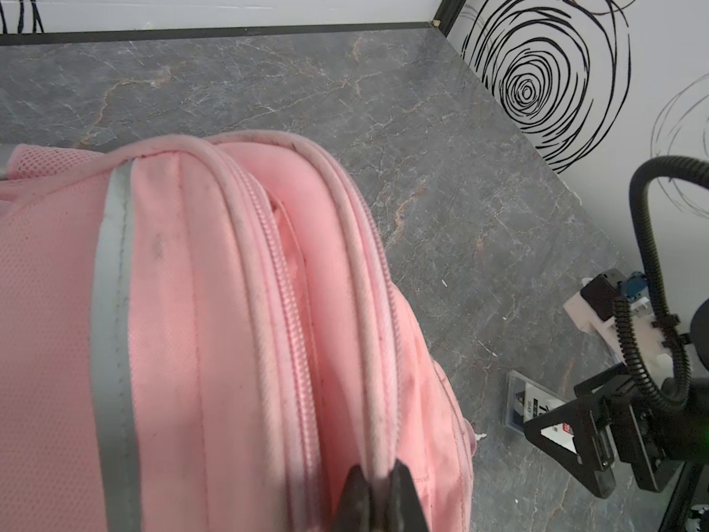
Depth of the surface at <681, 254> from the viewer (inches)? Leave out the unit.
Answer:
21.2
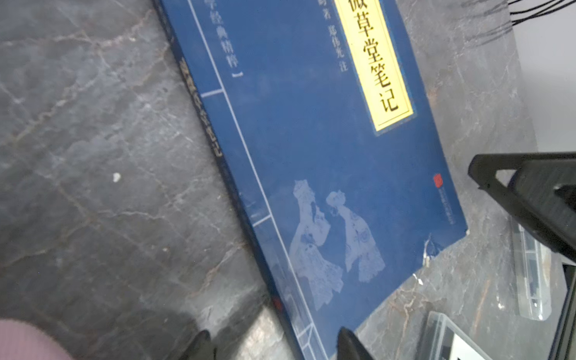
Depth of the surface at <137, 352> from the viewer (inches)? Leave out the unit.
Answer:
3.2
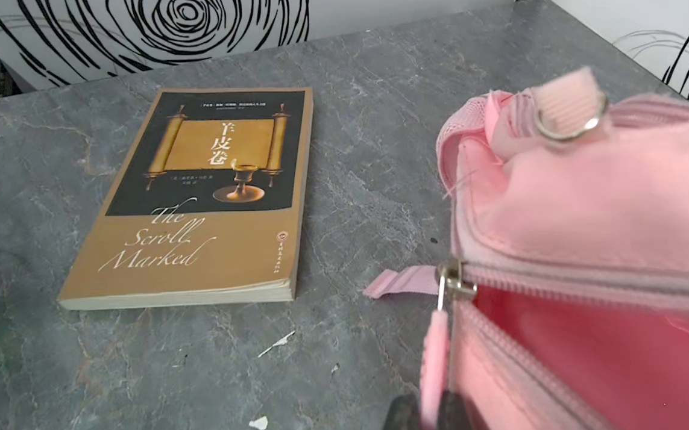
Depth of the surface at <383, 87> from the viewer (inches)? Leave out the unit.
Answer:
17.8
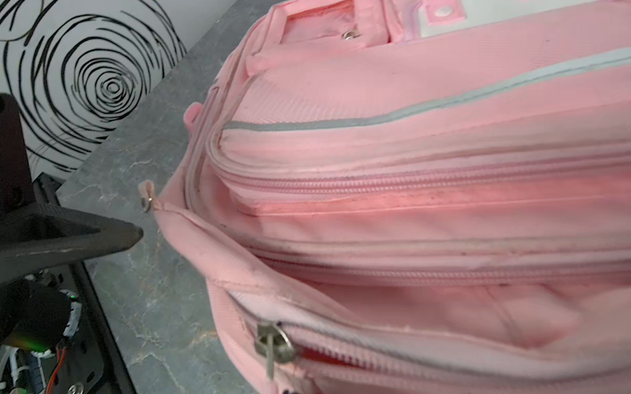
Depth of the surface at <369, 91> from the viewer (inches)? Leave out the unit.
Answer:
7.2
